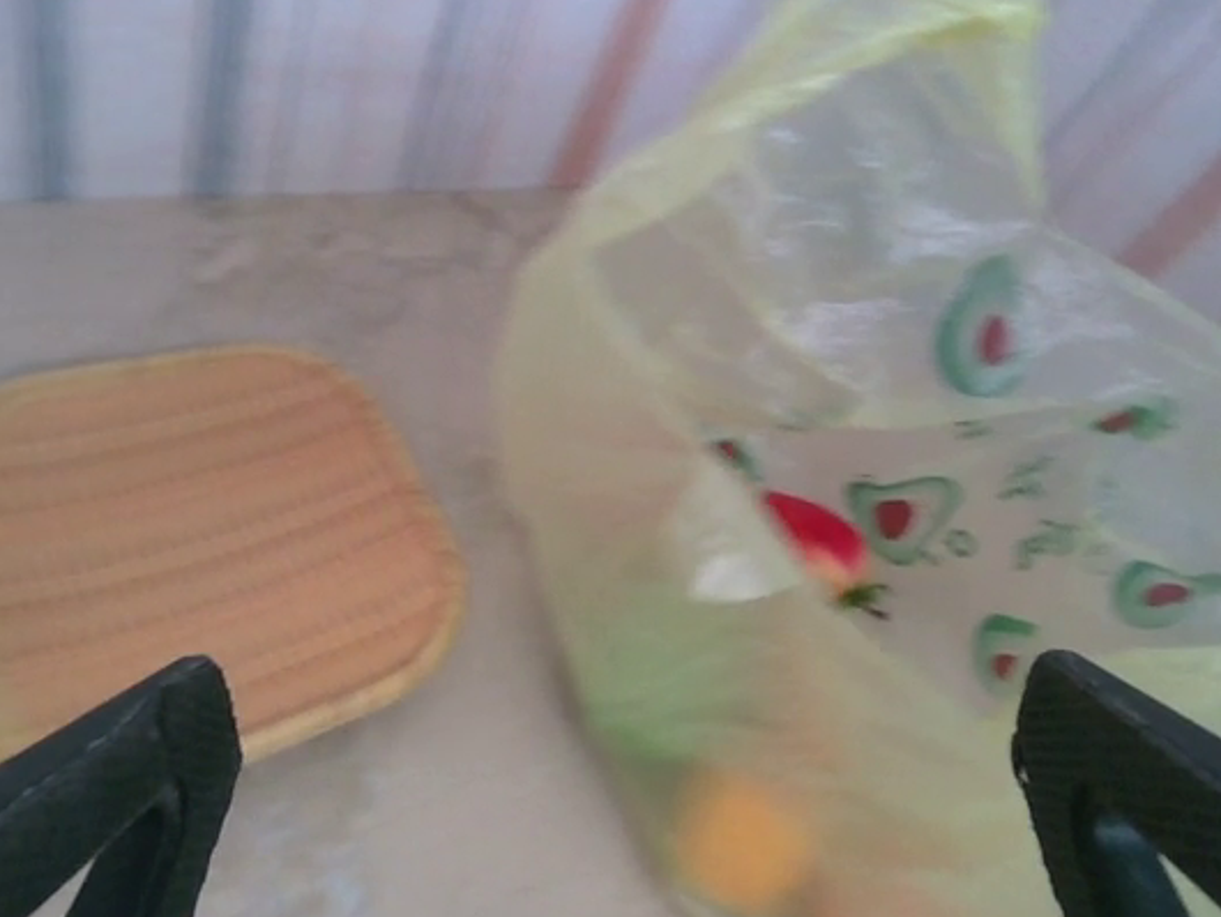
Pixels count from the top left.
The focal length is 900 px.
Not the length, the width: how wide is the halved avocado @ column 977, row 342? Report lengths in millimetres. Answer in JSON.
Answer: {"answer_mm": 32}
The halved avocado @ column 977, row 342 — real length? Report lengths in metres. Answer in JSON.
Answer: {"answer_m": 0.057}
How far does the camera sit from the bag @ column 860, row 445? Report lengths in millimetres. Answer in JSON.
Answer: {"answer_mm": 502}
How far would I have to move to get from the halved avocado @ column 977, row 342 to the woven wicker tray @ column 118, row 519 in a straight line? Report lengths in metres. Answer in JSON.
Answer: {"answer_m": 0.377}
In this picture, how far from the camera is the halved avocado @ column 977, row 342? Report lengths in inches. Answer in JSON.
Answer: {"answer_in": 15.1}
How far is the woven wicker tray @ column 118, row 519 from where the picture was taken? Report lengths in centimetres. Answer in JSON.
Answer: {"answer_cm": 38.3}
